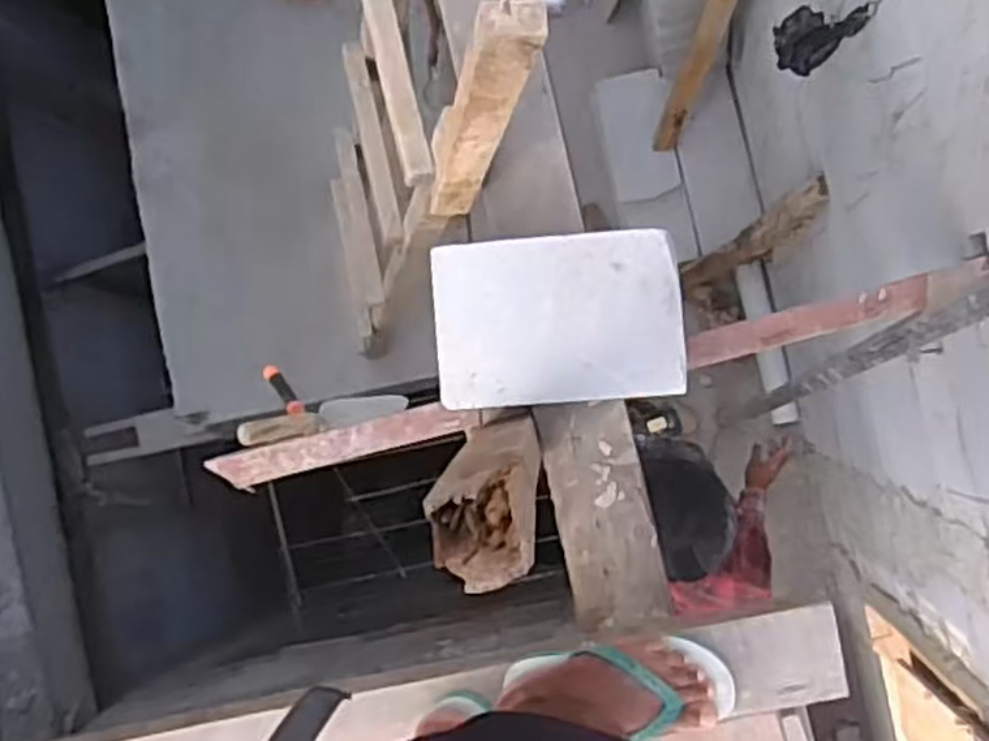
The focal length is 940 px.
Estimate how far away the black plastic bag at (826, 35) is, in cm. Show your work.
Edges: (791, 74), (873, 2)
Real span ≈ 17.9 cm
Span in the image = sqrt((873 - 791)^2 + (74 - 2)^2) = 109 px
Depth = focal length * real span / span in the image = 940 * 17.9 / 109 = 154.4 cm
